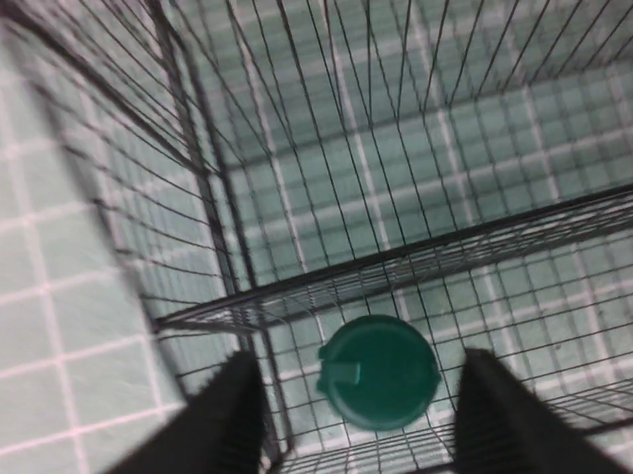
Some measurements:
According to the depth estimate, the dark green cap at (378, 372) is 18.8 centimeters from the camera.
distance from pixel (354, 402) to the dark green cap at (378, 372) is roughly 1.2 centimeters
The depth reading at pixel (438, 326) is 32.0 centimeters.
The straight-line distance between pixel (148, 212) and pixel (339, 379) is 19.3 centimeters.
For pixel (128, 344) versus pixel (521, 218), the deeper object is pixel (128, 344).
